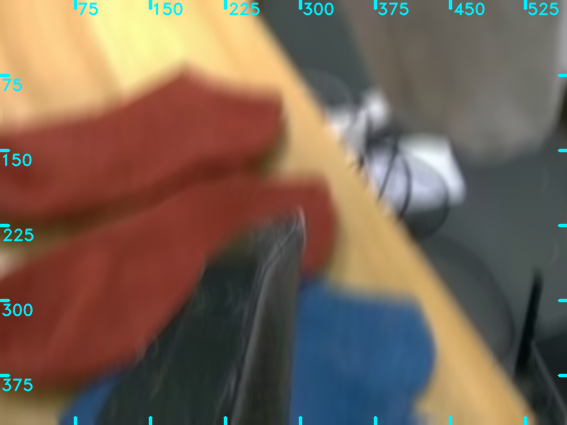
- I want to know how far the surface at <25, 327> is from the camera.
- about 34.6 cm
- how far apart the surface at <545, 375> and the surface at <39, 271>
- about 80.2 cm
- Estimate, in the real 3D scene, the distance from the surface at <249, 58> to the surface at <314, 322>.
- about 21.1 cm
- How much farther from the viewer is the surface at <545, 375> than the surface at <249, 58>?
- about 48.0 cm
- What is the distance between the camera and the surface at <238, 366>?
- about 6.8 cm
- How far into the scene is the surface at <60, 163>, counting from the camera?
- about 41.4 cm
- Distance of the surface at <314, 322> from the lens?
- about 35.4 cm
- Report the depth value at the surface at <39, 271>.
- about 36.7 cm
